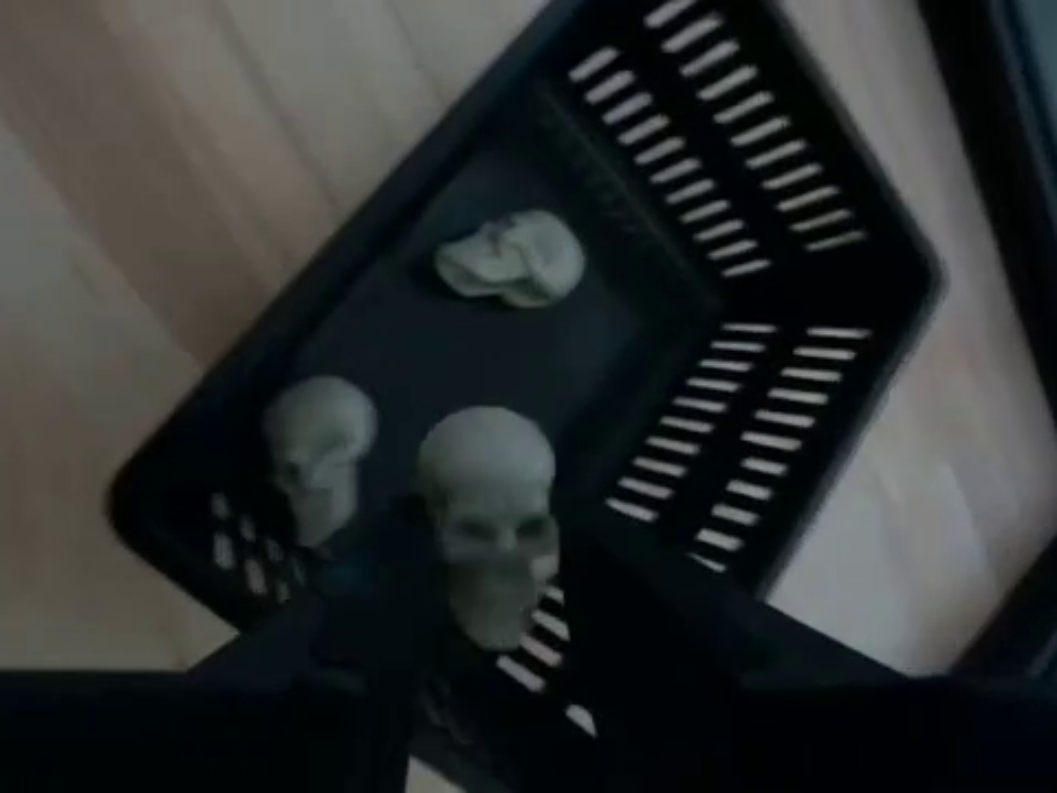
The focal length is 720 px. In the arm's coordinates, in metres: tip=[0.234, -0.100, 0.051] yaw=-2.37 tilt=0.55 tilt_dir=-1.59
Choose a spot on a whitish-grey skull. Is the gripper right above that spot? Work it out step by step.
Whitish-grey skull: at (318, 421)
Where the gripper would land: (492, 520)
Error right in the image ~ -0.014 m
Error up in the image ~ 0.015 m
Image right, in the arm's axes = (cos(yaw), sin(yaw)) = (cos(-2.37), sin(-2.37)) = (-0.717, -0.697)
Image up, in the arm's axes = (-sin(yaw), cos(yaw)) = (0.697, -0.717)
Move = error right * image right + error up * image up = -0.014 * (-0.717, -0.697) + 0.015 * (0.697, -0.717) = (0.020, -0.001) m
Goal = tip + move = (0.234, -0.100) + (0.020, -0.001) = (0.254, -0.101) m
Length of the move = sqrt(0.020**2 + (-0.001)**2) = 0.02002 m
Lined up (within 0.02 m)? 0.02002 >= 0.02, so no
